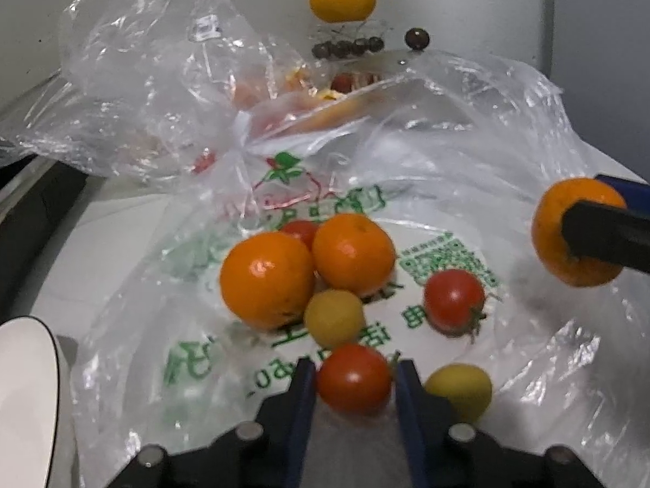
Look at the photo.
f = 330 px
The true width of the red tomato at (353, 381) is 26mm.
